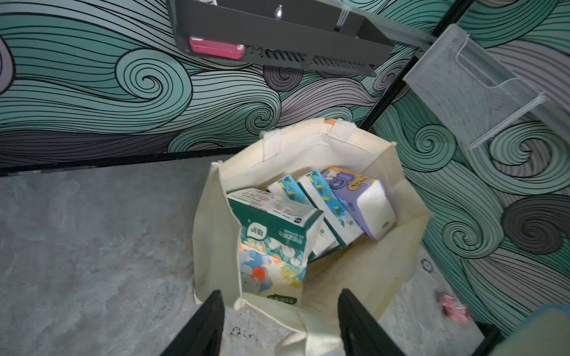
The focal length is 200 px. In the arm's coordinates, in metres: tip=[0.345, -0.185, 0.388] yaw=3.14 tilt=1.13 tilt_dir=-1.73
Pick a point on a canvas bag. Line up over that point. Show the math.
Canvas bag: pixel (371, 268)
Spot straight below the gripper: (221, 328)
Gap right in the picture ≈ 0.198 m
Gap up in the picture ≈ 0.064 m
Picture right, in the arm's axes = (cos(yaw), sin(yaw)) = (cos(3.14), sin(3.14)) = (-1.000, 0.002)
Picture up, in the arm's axes = (-sin(yaw), cos(yaw)) = (-0.002, -1.000)
Move = gap right · picture right + gap up · picture up = 0.198 · (-1.000, 0.002) + 0.064 · (-0.002, -1.000) = (-0.198, -0.064) m
New position = tip + move = (0.345, -0.185) + (-0.198, -0.064) = (0.147, -0.249) m
Length of the move = √((-0.198)² + (-0.064)²) = 0.208 m
Lined up already (within 0.02 m)? 0.208 ≥ 0.02, so no
